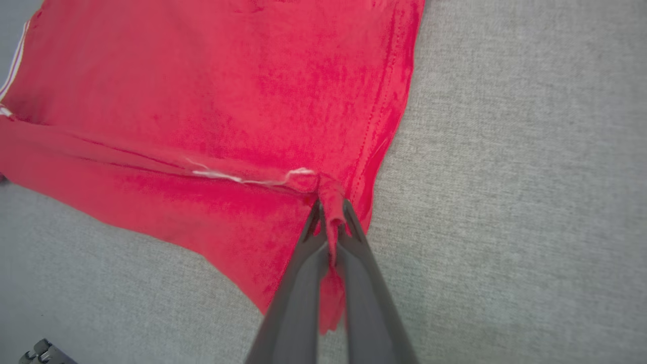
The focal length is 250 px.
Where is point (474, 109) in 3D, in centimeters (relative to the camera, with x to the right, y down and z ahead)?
(7.9, -3.7, 12.7)

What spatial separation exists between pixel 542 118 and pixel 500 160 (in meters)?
0.030

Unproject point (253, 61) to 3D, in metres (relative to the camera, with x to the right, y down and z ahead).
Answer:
(-0.044, -0.077, 0.161)

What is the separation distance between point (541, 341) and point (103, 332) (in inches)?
10.14

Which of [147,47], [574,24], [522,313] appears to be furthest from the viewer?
[147,47]

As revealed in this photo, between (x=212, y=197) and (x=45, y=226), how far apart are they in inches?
6.78

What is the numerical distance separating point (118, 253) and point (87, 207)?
0.147 feet

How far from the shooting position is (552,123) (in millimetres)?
117

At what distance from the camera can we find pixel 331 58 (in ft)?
0.482

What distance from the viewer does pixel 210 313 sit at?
14.4 centimetres

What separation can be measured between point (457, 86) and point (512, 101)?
1.09 inches

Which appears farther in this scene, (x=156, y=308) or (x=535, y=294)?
(x=156, y=308)

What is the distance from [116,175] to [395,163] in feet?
0.623

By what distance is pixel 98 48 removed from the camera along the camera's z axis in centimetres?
20.7

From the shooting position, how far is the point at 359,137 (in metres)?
0.134

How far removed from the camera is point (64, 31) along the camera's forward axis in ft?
0.748

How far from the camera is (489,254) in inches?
4.41

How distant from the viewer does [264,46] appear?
0.161 meters

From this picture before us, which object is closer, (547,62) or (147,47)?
(547,62)

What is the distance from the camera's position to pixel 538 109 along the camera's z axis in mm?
120

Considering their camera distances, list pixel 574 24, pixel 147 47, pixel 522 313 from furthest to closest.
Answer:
pixel 147 47, pixel 574 24, pixel 522 313

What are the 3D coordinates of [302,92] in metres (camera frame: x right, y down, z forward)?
(-0.012, -0.053, 0.148)
